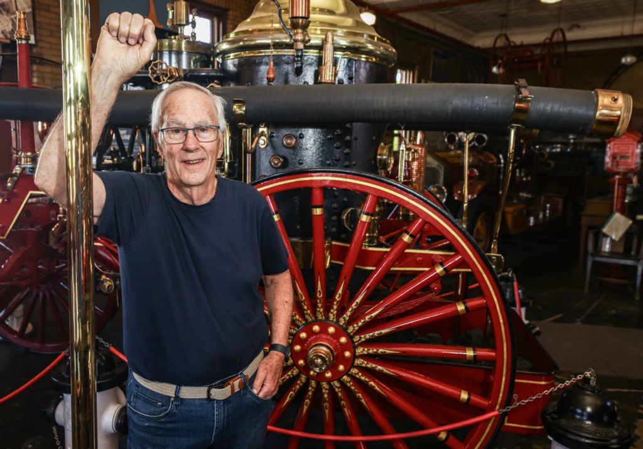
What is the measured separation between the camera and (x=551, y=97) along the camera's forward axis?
2012 mm

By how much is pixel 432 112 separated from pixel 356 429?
128cm

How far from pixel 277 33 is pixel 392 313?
1372 mm

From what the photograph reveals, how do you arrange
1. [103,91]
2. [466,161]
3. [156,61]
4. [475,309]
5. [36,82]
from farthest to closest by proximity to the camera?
1. [36,82]
2. [156,61]
3. [466,161]
4. [475,309]
5. [103,91]

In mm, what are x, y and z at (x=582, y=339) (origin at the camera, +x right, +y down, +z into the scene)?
(2013, 889, 4152)

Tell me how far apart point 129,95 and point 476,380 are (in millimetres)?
1914

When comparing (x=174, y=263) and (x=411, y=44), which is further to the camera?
(x=411, y=44)

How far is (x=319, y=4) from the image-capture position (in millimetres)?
2674

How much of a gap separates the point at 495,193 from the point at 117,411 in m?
6.44

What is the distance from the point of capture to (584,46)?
47.6 ft

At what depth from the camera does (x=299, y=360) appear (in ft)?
6.90

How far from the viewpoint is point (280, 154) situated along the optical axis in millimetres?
2525

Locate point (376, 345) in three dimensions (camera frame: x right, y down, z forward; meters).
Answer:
(0.21, 0.47, 2.11)

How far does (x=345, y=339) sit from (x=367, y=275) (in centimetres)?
60

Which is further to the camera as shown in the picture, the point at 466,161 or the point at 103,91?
the point at 466,161

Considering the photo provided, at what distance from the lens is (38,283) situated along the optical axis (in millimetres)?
3578

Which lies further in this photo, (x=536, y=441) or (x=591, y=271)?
(x=591, y=271)

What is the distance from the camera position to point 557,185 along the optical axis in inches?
358

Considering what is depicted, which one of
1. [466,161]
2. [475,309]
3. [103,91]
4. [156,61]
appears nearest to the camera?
[103,91]

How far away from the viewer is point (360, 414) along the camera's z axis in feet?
7.86

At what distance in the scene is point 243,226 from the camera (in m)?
1.44

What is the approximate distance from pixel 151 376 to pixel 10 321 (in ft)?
10.8

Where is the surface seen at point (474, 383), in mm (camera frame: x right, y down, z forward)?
(652, 679, 2295)
